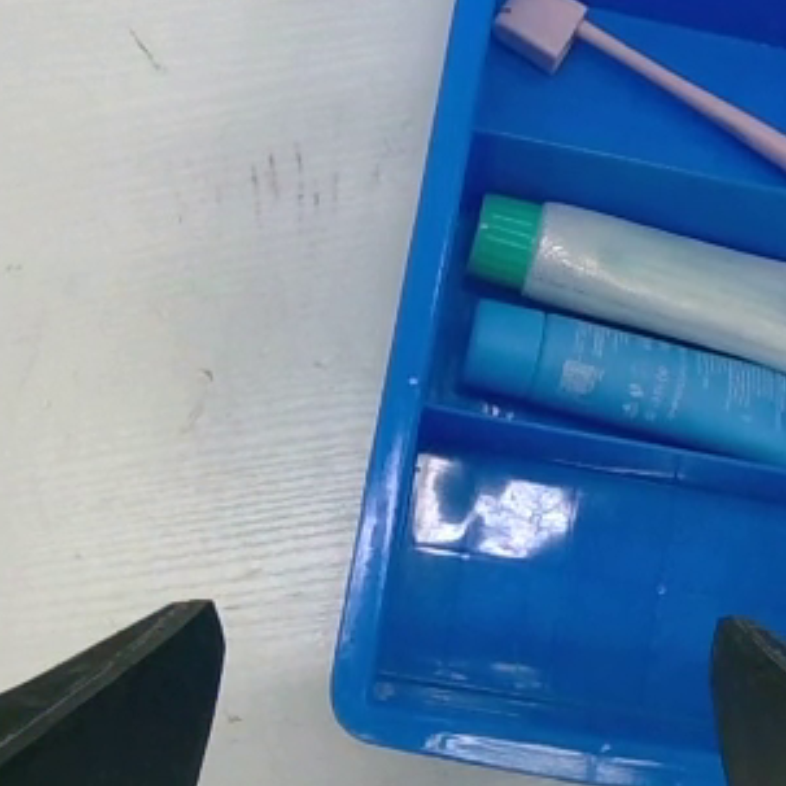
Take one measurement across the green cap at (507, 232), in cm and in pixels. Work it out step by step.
Actual size ≈ 2.6 cm
Edges: (496, 283), (515, 200)
Size in the image = √((515 - 496)² + (283 - 200)²) = 85 px
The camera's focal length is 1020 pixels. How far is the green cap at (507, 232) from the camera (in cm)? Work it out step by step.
Depth = focal length · actual size / size in the image = 1020 · 2.6 / 85 = 31.2 cm
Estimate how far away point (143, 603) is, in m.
0.335
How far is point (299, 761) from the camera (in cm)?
33.5
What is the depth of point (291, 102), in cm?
35.2
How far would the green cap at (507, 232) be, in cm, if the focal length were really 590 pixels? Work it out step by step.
Depth = focal length · actual size / size in the image = 590 · 2.6 / 85 = 18.0 cm
